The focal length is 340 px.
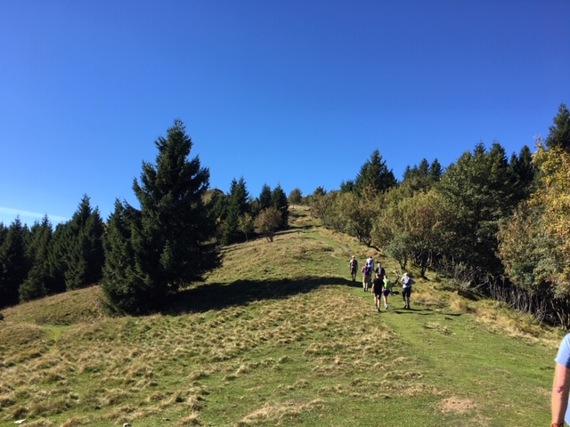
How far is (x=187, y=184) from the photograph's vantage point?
31.2 meters

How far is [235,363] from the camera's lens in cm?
1367

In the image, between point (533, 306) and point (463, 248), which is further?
point (463, 248)

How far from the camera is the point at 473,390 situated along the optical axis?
31.3 ft

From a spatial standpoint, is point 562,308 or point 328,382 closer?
point 328,382

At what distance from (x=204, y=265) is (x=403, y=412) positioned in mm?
23152

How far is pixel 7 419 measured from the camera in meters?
9.87

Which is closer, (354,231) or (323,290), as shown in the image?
(323,290)

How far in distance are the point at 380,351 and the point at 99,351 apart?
14.0 metres

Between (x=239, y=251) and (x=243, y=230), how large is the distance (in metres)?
18.0

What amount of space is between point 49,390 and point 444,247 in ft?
101

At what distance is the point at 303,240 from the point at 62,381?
1700 inches

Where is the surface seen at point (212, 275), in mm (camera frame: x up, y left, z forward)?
(-7094, 8319, 38750)

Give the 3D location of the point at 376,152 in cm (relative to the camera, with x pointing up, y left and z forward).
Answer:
(1388, -2077, 7694)

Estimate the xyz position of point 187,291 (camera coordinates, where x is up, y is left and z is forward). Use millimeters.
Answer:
(-7318, 9158, 31750)

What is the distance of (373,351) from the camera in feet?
44.3

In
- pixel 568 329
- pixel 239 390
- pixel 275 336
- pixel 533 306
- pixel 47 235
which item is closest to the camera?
pixel 239 390

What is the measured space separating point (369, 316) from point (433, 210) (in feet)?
54.8

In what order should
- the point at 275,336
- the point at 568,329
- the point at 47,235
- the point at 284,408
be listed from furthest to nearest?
1. the point at 47,235
2. the point at 568,329
3. the point at 275,336
4. the point at 284,408

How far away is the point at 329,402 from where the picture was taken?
916 cm

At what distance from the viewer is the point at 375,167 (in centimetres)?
7675

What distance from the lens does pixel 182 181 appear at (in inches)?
1211

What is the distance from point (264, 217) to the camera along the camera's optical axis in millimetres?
66125
